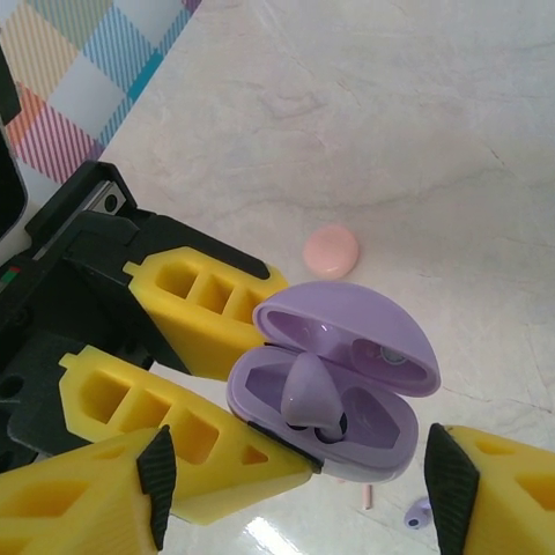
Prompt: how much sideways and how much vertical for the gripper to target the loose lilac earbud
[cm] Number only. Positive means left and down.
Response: [-8.0, 19.2]

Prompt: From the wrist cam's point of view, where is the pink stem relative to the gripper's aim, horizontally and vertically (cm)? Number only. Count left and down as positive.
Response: [-5.0, 20.2]

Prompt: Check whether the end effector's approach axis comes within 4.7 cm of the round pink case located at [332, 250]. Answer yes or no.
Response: no

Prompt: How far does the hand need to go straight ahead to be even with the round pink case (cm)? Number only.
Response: 28.6

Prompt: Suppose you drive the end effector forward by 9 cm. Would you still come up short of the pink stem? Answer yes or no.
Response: yes

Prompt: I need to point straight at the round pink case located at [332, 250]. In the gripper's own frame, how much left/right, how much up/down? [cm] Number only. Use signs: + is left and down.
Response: [-3.1, 7.4]

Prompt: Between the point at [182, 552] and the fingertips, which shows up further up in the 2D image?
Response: the fingertips

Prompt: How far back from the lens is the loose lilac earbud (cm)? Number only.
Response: 29.1

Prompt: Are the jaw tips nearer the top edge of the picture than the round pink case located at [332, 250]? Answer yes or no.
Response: no

